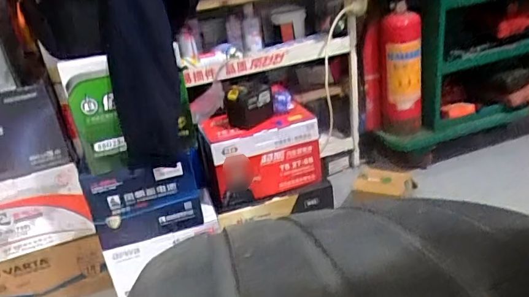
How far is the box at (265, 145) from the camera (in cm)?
111.4
